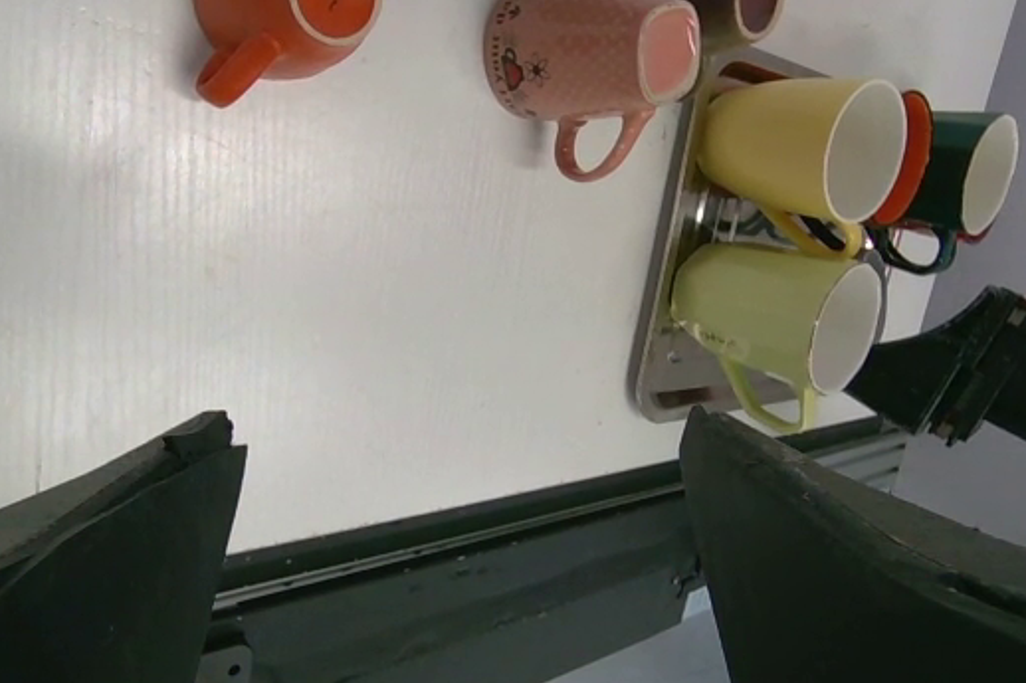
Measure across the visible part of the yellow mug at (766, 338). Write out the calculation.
Physical span ≈ 11.4 cm
Edge pixels: (682, 325), (866, 354)
Span in the image = √((866 - 682)² + (354 - 325)²) = 186 px
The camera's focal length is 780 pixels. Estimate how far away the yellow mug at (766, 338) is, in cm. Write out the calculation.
Distance = focal length × physical span / span in the image = 780 × 11.4 / 186 = 47.8 cm
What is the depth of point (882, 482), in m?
0.900
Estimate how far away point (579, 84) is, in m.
0.351
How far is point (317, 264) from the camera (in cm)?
35.8
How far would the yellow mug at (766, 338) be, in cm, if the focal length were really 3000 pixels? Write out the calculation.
Distance = focal length × physical span / span in the image = 3000 × 11.4 / 186 = 183.9 cm
